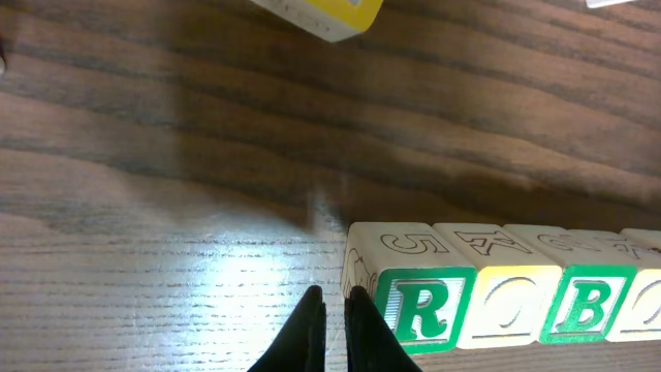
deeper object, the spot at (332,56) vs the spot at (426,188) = spot at (426,188)
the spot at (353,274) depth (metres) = 0.107
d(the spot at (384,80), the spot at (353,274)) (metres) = 0.061
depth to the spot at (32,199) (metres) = 0.092
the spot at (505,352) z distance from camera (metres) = 0.154
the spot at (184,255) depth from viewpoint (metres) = 0.107
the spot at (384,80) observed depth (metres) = 0.102
